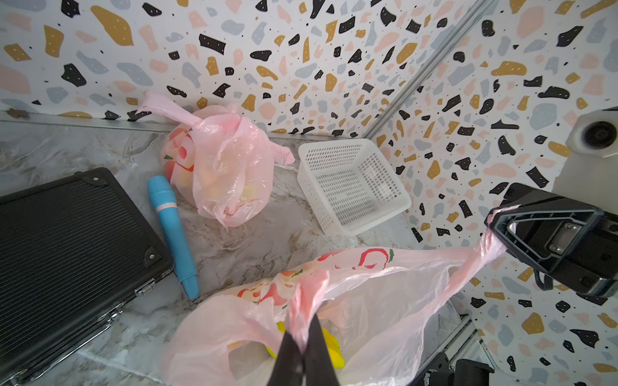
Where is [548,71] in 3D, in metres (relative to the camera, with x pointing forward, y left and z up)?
(0.547, -0.614, 0.306)

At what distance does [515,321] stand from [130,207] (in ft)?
3.315

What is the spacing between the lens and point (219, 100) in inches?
21.95

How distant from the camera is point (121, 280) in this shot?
1.031 ft

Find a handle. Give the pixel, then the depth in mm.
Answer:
(481, 253), 195 mm

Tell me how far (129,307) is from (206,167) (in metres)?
0.244

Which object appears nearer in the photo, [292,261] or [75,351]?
[75,351]

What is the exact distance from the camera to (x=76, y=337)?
10.86 inches

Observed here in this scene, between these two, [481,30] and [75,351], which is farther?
[481,30]

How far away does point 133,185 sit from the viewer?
0.438 m

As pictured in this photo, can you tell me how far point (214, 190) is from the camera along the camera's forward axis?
37.8 cm

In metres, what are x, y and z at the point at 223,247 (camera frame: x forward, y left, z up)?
(0.463, 0.175, -0.095)

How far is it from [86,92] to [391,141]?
91.5 cm

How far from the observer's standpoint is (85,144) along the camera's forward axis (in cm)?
42.9

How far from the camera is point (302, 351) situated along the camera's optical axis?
0.072 m

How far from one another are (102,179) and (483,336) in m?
1.079

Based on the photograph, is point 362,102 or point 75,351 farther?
point 362,102

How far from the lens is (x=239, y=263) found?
46.3cm
